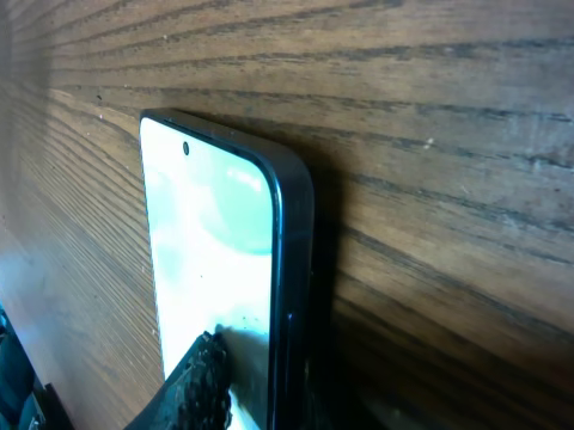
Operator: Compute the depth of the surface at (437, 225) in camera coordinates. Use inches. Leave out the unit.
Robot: 2.7
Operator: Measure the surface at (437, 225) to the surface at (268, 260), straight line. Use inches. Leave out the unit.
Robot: 1.2
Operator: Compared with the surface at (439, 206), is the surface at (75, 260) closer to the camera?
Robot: no
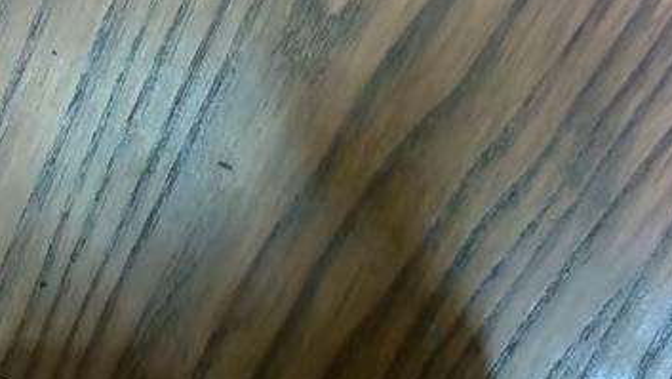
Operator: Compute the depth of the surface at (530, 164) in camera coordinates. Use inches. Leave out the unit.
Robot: 4.4
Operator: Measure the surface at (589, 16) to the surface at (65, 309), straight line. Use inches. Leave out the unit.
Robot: 4.1
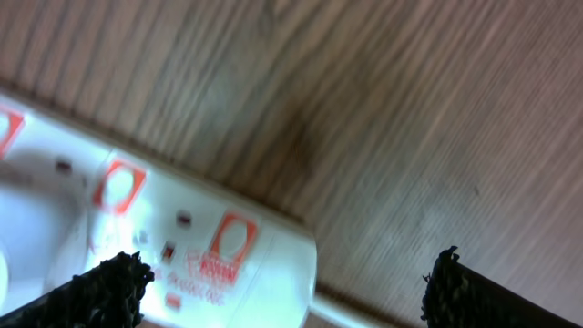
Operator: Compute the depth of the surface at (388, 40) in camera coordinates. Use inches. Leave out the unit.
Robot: 5.6
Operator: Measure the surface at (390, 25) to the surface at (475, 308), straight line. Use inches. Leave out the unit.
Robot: 4.8
